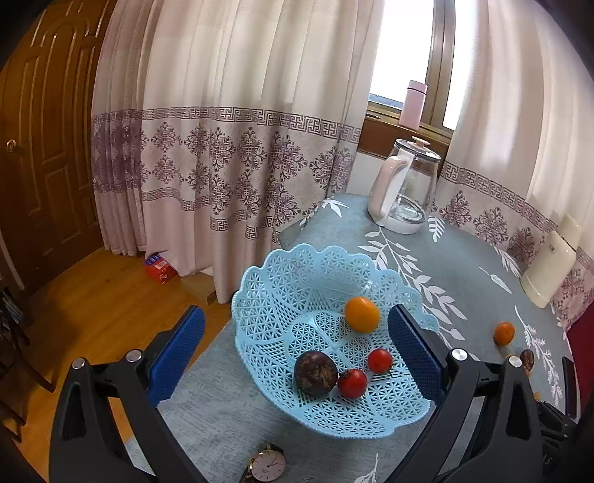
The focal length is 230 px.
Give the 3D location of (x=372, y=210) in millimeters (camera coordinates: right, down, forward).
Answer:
(155, -65, 432)

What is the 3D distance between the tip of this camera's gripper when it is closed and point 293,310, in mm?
122

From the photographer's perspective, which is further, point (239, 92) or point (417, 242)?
point (239, 92)

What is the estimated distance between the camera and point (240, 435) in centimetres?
13.3

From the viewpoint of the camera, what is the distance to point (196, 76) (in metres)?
0.633

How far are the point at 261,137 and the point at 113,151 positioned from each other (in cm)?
89.1

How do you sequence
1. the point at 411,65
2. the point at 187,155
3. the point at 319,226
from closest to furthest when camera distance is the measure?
1. the point at 319,226
2. the point at 411,65
3. the point at 187,155

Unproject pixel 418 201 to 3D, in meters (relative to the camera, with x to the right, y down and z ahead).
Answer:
(0.288, -0.098, 0.471)

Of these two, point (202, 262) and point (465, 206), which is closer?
point (465, 206)

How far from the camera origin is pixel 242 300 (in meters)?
0.189

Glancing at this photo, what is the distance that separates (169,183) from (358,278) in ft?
3.333

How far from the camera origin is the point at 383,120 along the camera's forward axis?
23.34 inches

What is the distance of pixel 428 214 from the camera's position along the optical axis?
55.2 cm

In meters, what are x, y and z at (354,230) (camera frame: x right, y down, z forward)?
(0.114, -0.025, 0.425)

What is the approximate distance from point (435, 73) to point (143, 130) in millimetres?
1203

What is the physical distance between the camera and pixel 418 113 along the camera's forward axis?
53.4 centimetres

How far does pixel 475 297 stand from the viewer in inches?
12.49

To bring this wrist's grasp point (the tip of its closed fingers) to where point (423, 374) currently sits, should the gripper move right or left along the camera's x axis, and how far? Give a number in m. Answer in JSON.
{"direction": "right", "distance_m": 0.051}

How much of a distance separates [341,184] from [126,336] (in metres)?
1.145

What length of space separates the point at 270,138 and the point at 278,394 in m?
0.673

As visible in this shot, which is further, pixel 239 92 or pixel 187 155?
pixel 187 155

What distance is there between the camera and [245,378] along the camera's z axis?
17.9 cm

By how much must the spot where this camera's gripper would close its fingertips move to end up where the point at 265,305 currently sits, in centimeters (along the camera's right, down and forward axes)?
(-2.9, 2.7, 9.1)

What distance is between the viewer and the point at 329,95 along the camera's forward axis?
1.752 feet

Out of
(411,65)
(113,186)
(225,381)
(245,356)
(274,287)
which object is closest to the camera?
(245,356)

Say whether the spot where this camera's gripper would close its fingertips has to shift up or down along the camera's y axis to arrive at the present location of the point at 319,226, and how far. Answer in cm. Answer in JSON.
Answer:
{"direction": "up", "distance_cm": 6.4}

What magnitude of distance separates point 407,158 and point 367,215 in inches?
6.43
